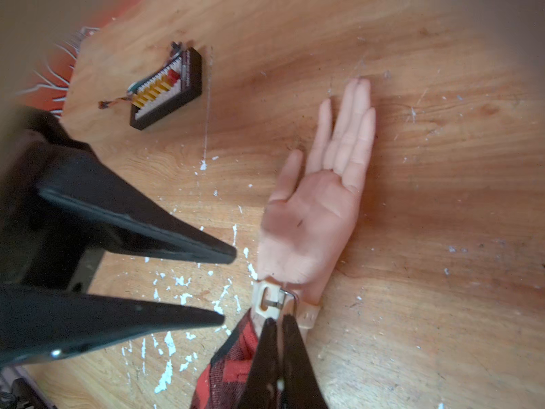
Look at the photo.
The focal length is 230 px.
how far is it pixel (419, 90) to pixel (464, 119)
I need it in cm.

4.0 cm

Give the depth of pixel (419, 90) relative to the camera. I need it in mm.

Pixel (419, 90) sits about 181 mm away.

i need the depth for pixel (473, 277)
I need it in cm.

Its depth is about 14.5 cm.

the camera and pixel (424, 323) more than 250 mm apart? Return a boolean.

false

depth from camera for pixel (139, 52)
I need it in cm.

Maybe 45.5 cm.

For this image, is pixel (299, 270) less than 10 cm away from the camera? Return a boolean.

false

